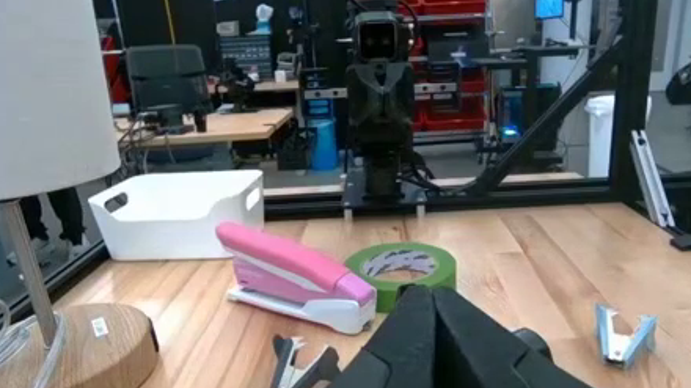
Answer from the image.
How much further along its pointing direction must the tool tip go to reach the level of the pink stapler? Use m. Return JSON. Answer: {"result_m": 0.330}
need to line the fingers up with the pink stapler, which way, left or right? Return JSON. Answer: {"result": "left"}
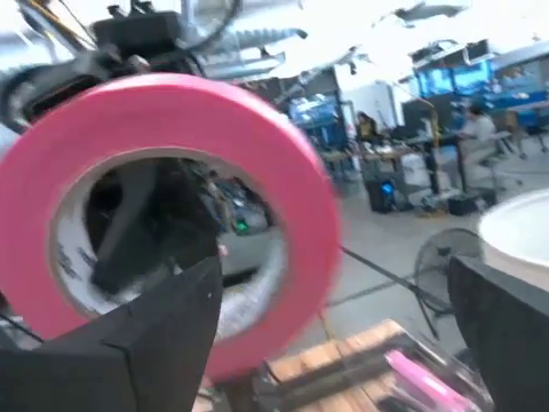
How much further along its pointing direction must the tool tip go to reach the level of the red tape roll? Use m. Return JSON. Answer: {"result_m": 0.020}
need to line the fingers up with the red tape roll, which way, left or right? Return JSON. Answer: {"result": "left"}
